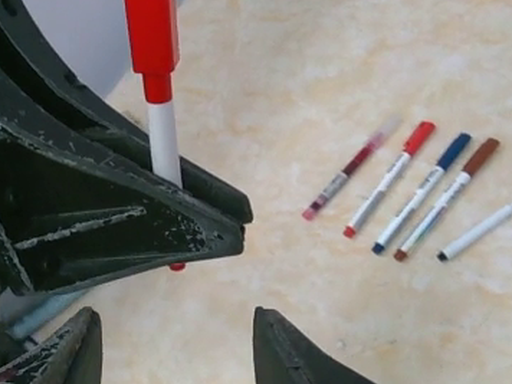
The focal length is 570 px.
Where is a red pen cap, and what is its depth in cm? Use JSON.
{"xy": [147, 3], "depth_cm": 15.7}
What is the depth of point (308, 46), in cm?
69.1
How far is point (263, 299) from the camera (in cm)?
54.1
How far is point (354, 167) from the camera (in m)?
0.562
